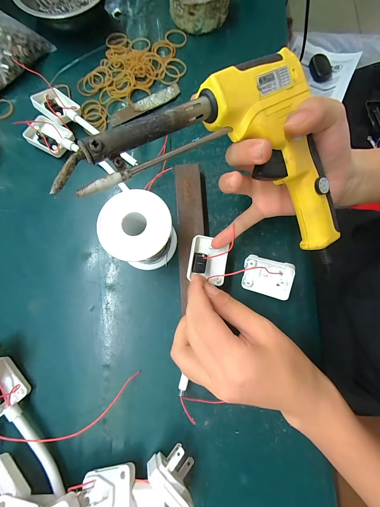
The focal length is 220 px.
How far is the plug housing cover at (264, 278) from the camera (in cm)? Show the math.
Opposite edges: (243, 267), (293, 279)
Physical size parallel to the image plane ≈ 5.3 cm
Apparent size = √((293 − 243)² + (279 − 267)²) = 51 px
Depth = focal length × physical size / apparent size = 220 × 5.3 / 51 = 22.9 cm
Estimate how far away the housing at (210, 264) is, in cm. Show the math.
Opposite edges: (198, 235), (190, 280)
Physical size parallel to the image plane ≈ 4.7 cm
Apparent size = √((198 − 190)² + (280 − 235)²) = 46 px
Depth = focal length × physical size / apparent size = 220 × 4.7 / 46 = 22.5 cm
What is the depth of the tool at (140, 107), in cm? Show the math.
Opposite edges: (108, 122), (179, 89)
Physical size parallel to the image plane ≈ 10.3 cm
Apparent size = √((179 − 108)² + (122 − 89)²) = 78 px
Depth = focal length × physical size / apparent size = 220 × 10.3 / 78 = 29.1 cm
